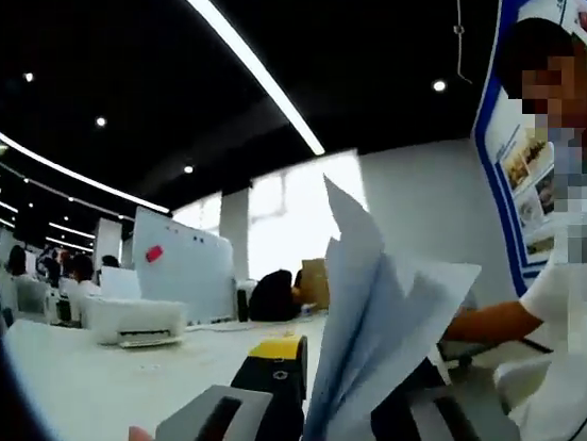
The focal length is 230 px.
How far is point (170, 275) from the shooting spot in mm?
1130

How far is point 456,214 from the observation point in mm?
2043

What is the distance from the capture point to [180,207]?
14.883 feet

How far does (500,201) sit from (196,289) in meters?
2.977

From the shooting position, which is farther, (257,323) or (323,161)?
(323,161)

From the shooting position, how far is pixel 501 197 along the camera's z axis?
164.8cm

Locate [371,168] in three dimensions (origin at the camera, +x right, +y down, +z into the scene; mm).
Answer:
(995, -681, 2732)

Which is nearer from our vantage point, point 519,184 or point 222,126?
point 519,184

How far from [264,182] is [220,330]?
2779 mm

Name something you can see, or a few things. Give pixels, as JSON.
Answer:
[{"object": "white shirt", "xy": [577, 328]}, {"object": "long white table", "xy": [110, 387]}]

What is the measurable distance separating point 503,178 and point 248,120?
3003 millimetres

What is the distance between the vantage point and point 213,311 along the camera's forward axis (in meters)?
1.365

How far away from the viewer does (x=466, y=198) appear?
202.6cm

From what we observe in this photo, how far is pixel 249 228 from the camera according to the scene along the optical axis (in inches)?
132.05

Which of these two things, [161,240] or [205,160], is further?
[205,160]

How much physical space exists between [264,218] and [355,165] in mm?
1493

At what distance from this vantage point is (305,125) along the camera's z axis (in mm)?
2272

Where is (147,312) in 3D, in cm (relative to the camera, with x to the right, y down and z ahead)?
(-54.5, 31.1, 63.3)
